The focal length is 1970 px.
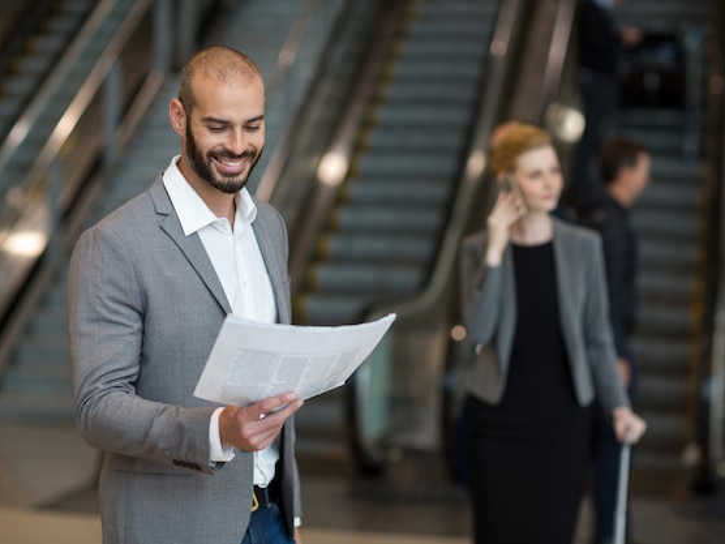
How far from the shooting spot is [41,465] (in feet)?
38.2

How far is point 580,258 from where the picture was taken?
19.9ft

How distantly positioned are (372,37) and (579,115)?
3380mm

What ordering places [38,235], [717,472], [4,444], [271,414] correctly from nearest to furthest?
[271,414] < [717,472] < [4,444] < [38,235]

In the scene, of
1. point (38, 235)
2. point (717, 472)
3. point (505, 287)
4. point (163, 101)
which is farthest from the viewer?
point (163, 101)

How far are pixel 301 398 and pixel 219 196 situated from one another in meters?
0.49

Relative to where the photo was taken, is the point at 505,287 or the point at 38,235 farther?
the point at 38,235

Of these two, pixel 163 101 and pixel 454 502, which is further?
pixel 163 101

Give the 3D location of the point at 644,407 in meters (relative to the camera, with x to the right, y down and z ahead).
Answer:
(1.81, 0.87, 12.61)

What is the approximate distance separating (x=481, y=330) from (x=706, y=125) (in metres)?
12.4

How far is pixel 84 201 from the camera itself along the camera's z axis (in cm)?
1684

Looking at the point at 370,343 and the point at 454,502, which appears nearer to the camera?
the point at 370,343

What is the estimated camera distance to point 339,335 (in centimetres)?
309

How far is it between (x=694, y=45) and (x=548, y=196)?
13.6 m

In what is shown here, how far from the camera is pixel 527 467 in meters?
5.98

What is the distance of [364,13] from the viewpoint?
18821 millimetres

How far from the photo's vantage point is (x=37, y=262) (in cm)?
1619

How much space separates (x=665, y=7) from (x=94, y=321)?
17.9 metres

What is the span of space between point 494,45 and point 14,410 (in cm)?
518

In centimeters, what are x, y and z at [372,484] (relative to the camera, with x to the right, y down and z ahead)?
(5, 117, 1088)

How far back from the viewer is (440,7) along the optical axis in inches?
800

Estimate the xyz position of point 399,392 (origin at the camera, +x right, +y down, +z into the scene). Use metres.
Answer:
(0.21, 0.68, 11.23)

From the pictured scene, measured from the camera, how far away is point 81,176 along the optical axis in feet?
56.9
